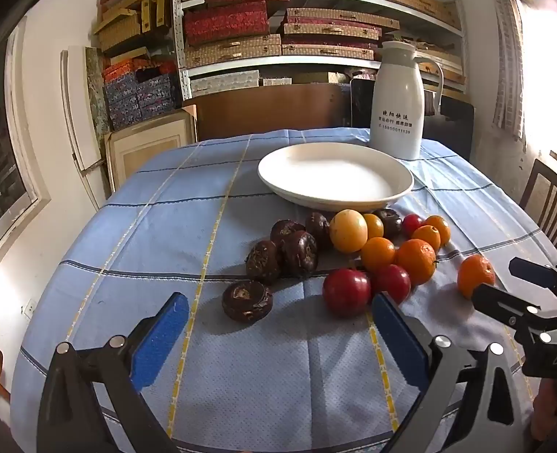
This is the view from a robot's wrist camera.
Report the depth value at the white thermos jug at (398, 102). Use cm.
About 39.7 cm.
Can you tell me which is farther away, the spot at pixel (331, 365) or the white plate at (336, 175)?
The white plate at (336, 175).
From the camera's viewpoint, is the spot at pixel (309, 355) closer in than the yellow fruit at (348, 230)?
Yes.
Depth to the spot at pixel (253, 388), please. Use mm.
About 130 mm.
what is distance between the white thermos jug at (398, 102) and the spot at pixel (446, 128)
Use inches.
About 57.7 in.
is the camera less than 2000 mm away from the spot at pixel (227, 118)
Yes.
